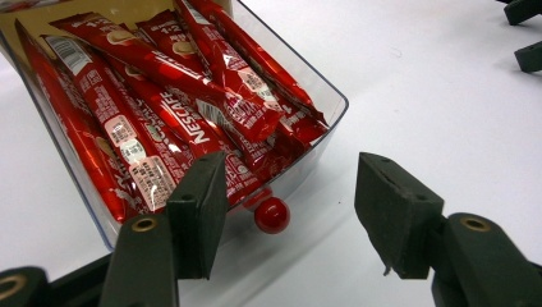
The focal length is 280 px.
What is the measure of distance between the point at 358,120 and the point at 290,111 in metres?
0.084

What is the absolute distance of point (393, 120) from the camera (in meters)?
0.215

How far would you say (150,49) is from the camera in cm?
13.9

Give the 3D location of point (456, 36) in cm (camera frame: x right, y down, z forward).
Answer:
(19.8, -12.5, 29.2)

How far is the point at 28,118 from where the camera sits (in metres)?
0.226

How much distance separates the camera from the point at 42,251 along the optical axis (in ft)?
0.509

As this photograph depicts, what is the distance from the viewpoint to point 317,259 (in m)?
0.150

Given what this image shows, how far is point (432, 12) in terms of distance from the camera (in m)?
0.328

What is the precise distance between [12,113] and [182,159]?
0.204m

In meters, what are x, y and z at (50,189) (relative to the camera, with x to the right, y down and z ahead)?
(-0.145, 0.024, 0.181)

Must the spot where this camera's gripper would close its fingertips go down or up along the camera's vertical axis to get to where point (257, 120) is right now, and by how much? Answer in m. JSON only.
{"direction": "up", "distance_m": 0.022}

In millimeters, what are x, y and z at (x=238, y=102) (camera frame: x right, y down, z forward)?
(-14, -22, 120)

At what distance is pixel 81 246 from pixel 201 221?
13.1cm

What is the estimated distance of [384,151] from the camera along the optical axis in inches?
7.71

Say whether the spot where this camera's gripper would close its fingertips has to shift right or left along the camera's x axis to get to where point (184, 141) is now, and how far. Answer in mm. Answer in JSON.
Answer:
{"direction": "left", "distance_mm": 51}

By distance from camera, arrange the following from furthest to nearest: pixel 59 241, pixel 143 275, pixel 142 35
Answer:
pixel 142 35 > pixel 59 241 > pixel 143 275

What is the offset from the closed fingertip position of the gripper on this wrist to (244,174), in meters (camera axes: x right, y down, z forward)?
(-0.022, 0.002, 0.017)

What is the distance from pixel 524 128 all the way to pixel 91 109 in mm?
290

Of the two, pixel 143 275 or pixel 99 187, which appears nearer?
pixel 143 275

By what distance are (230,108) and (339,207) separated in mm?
93

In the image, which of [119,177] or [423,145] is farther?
[423,145]

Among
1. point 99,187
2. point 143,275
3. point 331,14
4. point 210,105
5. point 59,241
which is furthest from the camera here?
point 331,14

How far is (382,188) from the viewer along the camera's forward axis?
0.265 feet

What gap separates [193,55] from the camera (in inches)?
6.87

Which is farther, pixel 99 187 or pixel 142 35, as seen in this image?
pixel 142 35

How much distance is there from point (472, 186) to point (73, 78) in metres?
0.246

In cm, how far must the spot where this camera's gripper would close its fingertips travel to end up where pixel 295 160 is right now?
1.3
